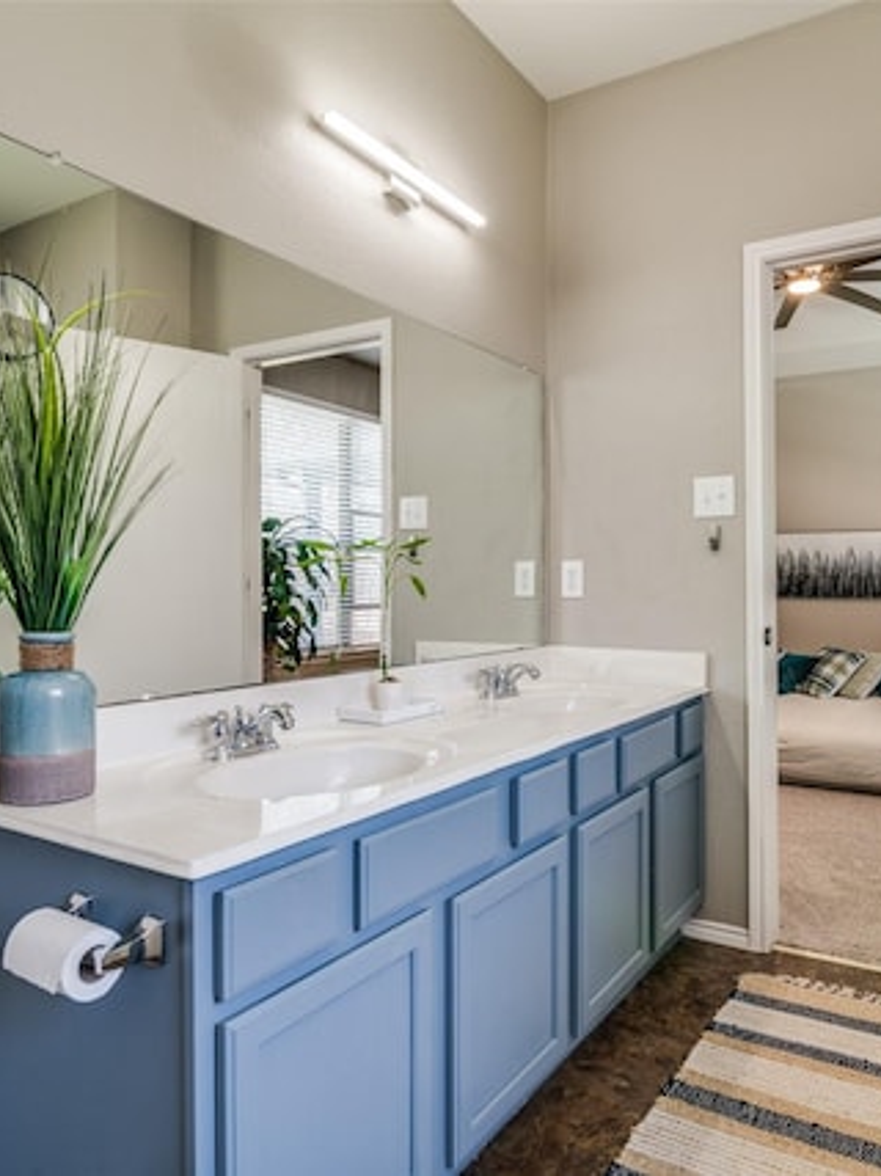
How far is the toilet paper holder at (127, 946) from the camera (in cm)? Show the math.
Edges: (73, 916), (158, 916)
True size ≈ 10.0 cm
Size in pixels = 158 - 73 = 85 px
Focal length ≈ 820 px
Depth = focal length · true size / size in pixels = 820 · 10.0 / 85 = 96.5 cm
